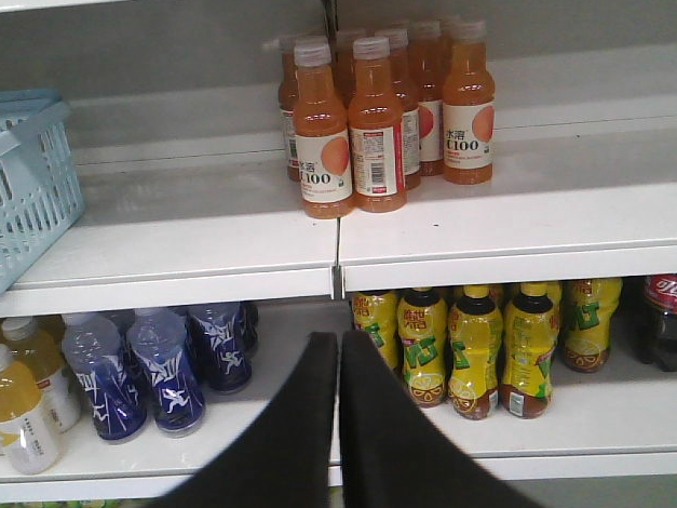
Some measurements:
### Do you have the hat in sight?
Nope.

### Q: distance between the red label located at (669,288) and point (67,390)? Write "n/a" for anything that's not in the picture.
As the crow flies, the red label located at (669,288) to point (67,390) is 33.3 inches.

